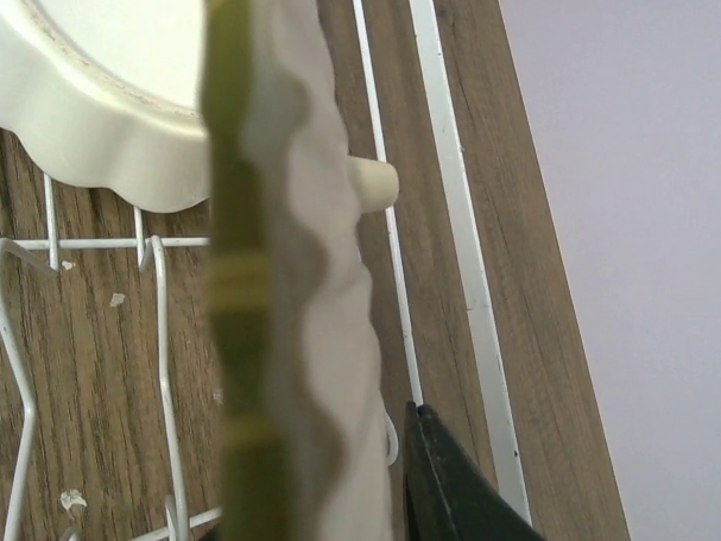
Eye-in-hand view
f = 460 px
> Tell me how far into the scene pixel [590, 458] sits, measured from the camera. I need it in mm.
388 millimeters
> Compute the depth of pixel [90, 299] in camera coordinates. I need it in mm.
189 millimeters
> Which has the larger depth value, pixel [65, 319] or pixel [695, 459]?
Pixel [695, 459]
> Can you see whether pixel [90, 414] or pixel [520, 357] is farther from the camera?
Pixel [520, 357]
